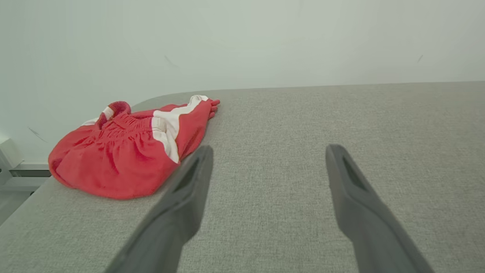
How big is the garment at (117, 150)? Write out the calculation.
Physical span ≈ 18.7 cm
Endpoints: (49, 156), (199, 143)
Span in pixels = √((199 − 49)² + (156 − 143)²) = 151 px
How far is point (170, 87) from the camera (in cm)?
69.4
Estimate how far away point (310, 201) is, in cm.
25.5
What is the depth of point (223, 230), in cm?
24.0
